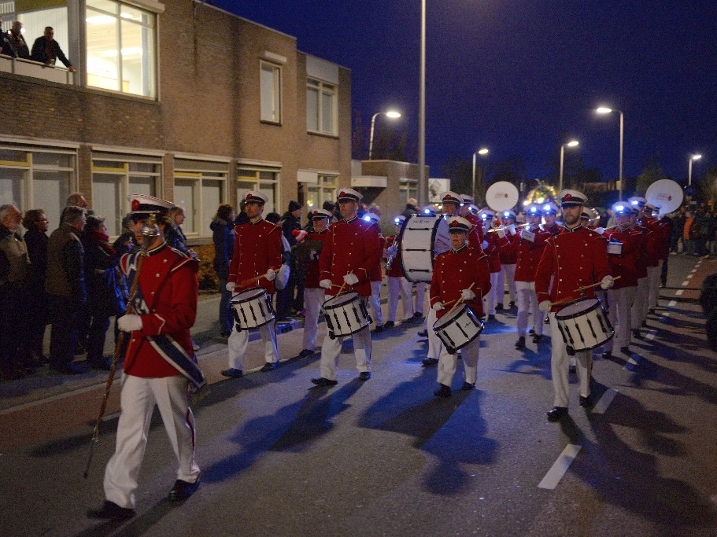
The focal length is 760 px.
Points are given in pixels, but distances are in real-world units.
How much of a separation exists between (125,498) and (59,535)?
45 centimetres

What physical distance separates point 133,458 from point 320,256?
188 inches

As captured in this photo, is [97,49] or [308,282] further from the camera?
[97,49]

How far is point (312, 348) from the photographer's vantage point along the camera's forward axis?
11.1 m

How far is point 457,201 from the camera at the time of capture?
38.1ft

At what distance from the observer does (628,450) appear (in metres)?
6.66

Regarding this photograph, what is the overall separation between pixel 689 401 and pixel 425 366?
3.32 metres

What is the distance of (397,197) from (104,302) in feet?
105

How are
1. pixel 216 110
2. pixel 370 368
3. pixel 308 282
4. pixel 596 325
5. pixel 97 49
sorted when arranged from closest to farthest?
pixel 596 325 → pixel 370 368 → pixel 308 282 → pixel 97 49 → pixel 216 110

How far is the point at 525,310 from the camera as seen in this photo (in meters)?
11.8

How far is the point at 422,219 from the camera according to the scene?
34.0 feet

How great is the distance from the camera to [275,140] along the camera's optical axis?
2417 cm

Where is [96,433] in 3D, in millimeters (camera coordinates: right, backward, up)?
(-1853, -5349, -1169)

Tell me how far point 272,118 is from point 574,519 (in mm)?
20710

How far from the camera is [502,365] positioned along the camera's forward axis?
10280 millimetres

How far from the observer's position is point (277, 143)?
2427 cm

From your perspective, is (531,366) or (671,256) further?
(671,256)

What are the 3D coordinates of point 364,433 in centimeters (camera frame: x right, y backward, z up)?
(5, -710, -155)

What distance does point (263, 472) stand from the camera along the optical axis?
6.05m

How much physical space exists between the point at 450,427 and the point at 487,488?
1.62m

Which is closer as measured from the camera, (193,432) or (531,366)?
(193,432)

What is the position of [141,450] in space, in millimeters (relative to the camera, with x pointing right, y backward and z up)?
(-1489, -5184, -1246)

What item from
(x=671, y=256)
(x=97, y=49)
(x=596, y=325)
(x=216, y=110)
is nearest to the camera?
(x=596, y=325)
